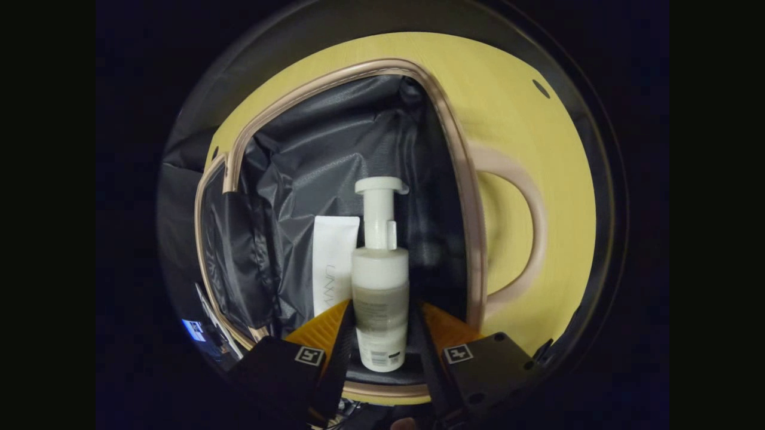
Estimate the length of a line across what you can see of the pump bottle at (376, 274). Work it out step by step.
Actual span: about 3.6 cm
Edge pixels: (351, 275), (408, 273)
Span in pixels = sqrt((408 - 351)^2 + (275 - 273)^2) = 57 px
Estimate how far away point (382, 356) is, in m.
0.118
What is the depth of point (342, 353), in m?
0.085
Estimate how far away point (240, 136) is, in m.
0.174
